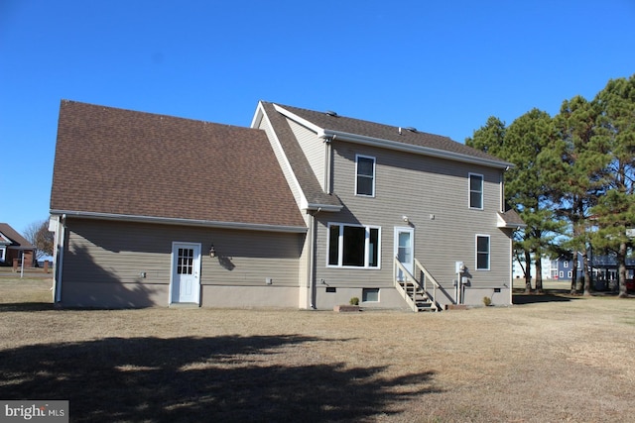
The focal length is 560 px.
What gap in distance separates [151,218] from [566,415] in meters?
12.6

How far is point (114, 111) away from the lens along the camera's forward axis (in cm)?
1983

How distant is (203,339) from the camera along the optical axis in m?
10.3

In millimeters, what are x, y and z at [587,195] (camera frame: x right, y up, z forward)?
(14593, 857, 30203)

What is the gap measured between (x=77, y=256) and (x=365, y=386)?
11.3 meters

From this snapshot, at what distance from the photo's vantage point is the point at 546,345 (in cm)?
1088

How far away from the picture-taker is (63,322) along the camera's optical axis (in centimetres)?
1184

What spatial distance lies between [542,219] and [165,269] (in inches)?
872

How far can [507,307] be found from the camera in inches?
833

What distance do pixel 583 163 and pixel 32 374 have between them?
28.0m

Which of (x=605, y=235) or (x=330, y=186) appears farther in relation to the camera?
(x=605, y=235)

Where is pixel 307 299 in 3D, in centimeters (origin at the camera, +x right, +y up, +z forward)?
(-33, -281, 1781)

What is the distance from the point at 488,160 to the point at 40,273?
114 ft

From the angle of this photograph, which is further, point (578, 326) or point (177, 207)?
point (177, 207)

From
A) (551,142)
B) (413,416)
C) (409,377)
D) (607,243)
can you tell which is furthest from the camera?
(551,142)

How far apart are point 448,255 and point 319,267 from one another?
18.7 ft

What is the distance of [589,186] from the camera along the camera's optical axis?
29297mm

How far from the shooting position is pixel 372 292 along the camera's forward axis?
62.7 ft

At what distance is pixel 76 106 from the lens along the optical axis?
63.3 ft

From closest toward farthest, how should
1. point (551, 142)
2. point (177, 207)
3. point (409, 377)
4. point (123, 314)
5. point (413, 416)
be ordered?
point (413, 416) → point (409, 377) → point (123, 314) → point (177, 207) → point (551, 142)

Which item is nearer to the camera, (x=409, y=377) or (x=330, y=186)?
(x=409, y=377)

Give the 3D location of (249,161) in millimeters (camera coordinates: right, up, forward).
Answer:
(-2437, 1779, 20062)

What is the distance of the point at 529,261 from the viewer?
36594 millimetres
